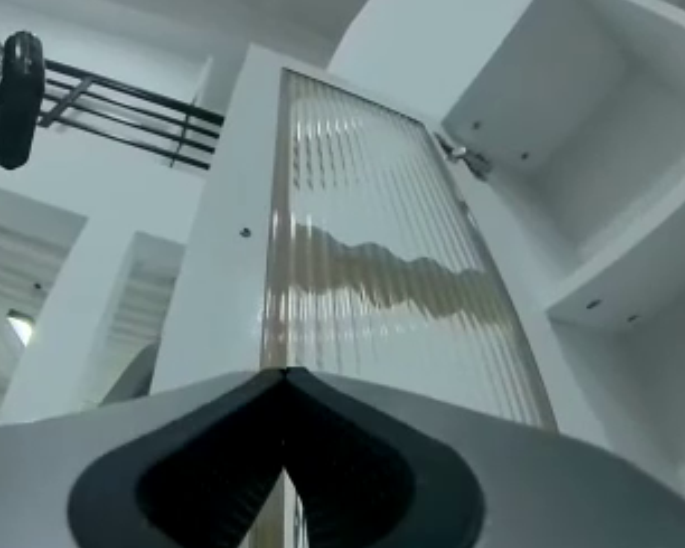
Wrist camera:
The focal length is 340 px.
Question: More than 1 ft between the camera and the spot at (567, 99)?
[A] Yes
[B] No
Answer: A

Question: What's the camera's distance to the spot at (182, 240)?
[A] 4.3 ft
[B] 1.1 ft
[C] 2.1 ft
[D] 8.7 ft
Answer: A

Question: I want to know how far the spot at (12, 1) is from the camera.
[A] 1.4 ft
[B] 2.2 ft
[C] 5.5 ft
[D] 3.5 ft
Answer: C

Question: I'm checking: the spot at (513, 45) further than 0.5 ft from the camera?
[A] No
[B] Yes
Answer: B

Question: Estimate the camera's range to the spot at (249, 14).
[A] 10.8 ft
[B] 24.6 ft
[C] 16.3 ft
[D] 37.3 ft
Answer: A

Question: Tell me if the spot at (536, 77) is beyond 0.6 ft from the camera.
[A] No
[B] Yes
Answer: B

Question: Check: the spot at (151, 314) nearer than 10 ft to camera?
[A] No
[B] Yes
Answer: B

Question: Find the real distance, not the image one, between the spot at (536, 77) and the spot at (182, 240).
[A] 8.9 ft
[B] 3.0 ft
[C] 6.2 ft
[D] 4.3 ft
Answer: D

